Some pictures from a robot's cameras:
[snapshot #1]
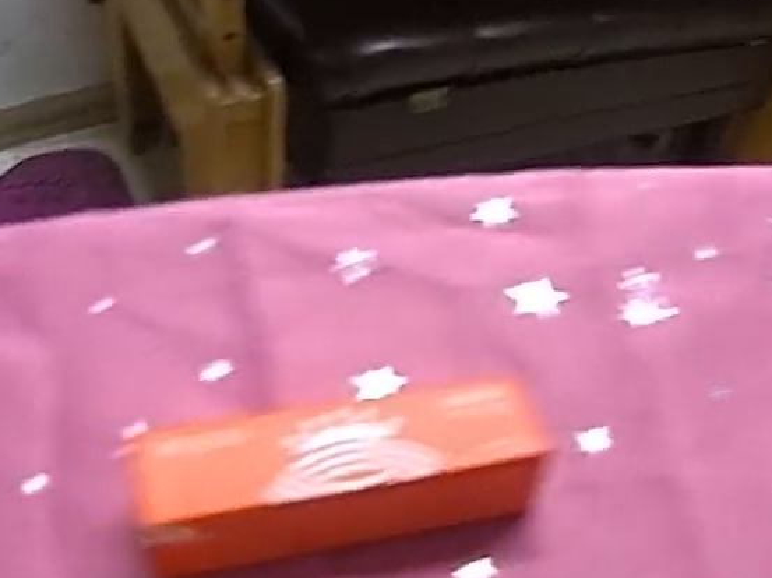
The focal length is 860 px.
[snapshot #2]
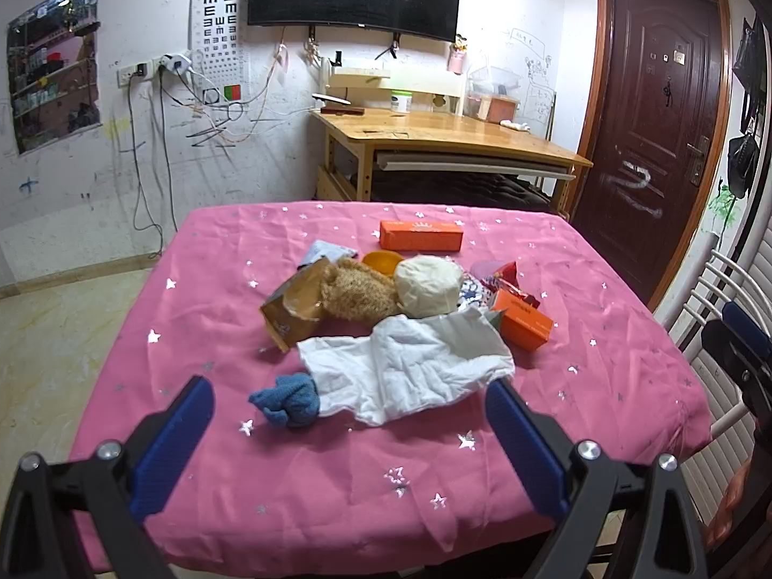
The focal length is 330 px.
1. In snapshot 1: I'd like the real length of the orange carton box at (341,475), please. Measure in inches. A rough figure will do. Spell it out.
four inches
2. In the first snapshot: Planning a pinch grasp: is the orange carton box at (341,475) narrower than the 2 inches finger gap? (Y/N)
Y
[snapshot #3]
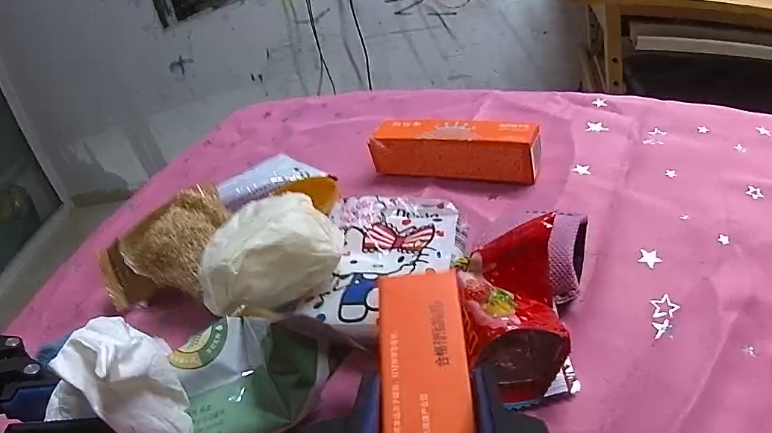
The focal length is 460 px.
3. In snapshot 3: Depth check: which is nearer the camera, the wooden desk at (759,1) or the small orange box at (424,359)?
the small orange box
